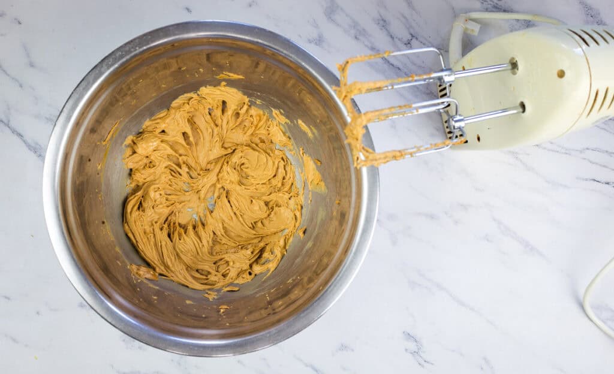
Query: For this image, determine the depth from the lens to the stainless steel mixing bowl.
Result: 0.577 m
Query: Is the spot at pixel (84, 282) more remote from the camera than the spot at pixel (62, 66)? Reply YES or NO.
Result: NO
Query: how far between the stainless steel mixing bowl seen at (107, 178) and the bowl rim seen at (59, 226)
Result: 0.089 m
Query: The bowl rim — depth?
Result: 0.499 m
